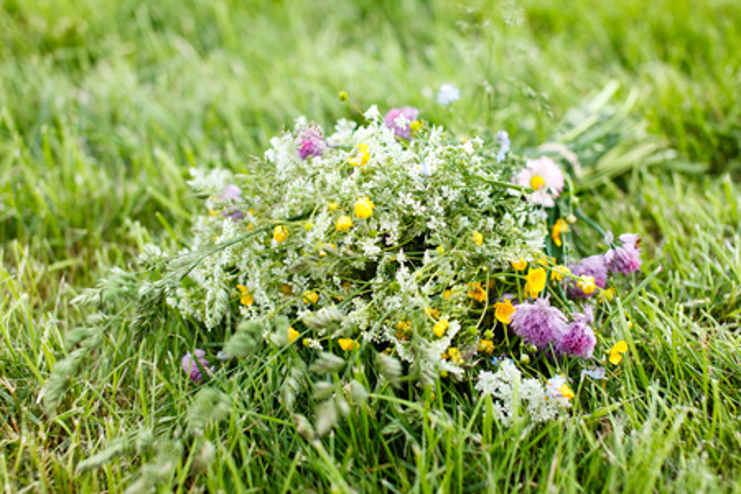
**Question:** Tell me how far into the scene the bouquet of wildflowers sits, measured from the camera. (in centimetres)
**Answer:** 49.1 centimetres

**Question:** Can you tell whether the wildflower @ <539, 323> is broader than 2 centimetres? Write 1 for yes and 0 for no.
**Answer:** 1

